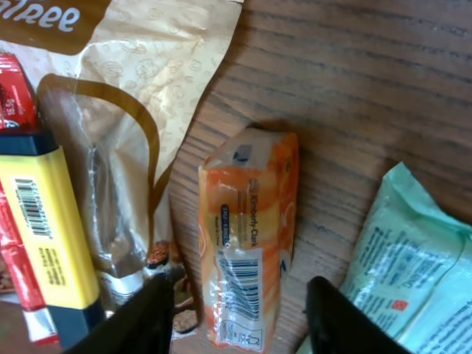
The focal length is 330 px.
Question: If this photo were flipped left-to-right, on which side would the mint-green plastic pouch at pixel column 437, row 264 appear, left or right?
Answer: Left

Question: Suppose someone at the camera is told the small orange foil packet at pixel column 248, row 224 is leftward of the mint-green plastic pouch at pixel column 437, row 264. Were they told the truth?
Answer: Yes

